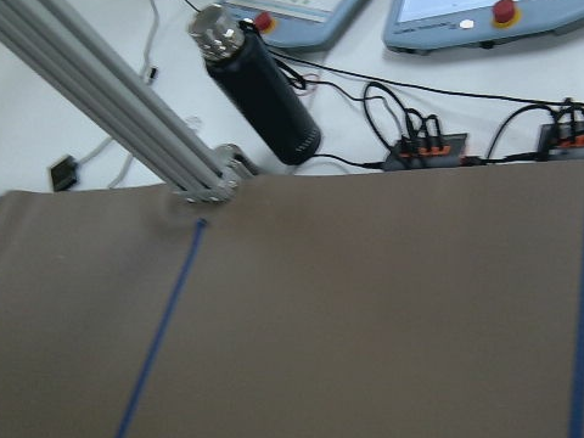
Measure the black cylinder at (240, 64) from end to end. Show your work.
Actual size ≈ 19.0 cm
Edges: (205, 7), (301, 162)
Size in the image = √((301 − 205)² + (162 − 7)²) = 182 px
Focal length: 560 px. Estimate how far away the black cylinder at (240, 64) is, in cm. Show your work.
Distance = focal length × actual size ÷ size in the image = 560 × 19.0 ÷ 182 = 58.5 cm
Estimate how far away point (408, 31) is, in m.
0.717
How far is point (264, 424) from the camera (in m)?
0.452
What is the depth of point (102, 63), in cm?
45.5
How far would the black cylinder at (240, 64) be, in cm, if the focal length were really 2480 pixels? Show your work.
Distance = focal length × actual size ÷ size in the image = 2480 × 19.0 ÷ 182 = 258.9 cm
